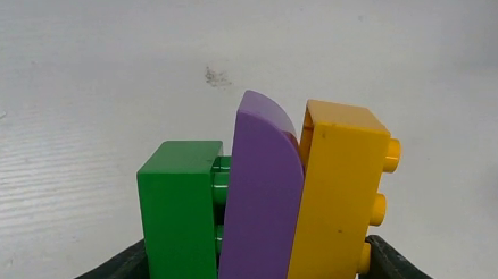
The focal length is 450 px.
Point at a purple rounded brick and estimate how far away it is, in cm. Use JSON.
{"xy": [267, 170], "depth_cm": 10.9}
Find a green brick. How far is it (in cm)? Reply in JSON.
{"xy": [181, 200], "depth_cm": 11.2}
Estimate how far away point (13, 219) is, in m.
0.248
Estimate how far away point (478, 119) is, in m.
0.393
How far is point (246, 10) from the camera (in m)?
0.327
